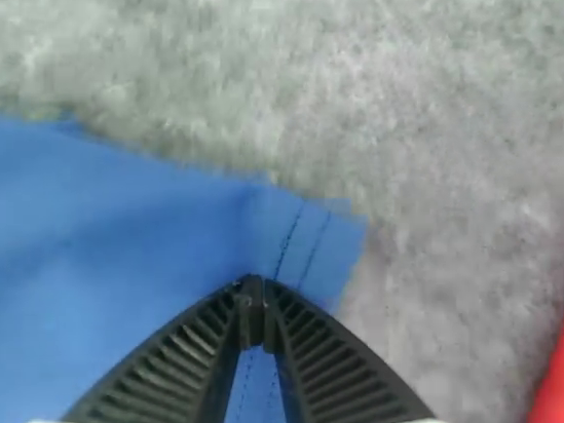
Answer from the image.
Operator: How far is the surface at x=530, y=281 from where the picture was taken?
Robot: 5.3 inches
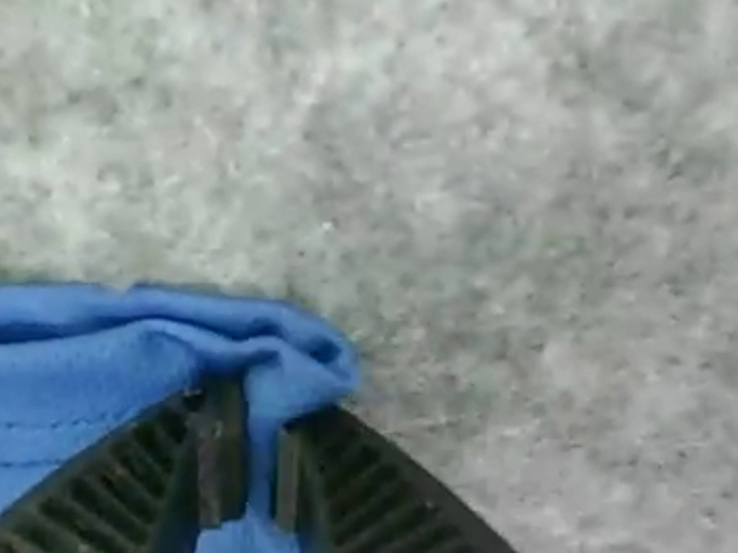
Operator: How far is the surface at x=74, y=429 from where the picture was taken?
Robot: 4.7 inches
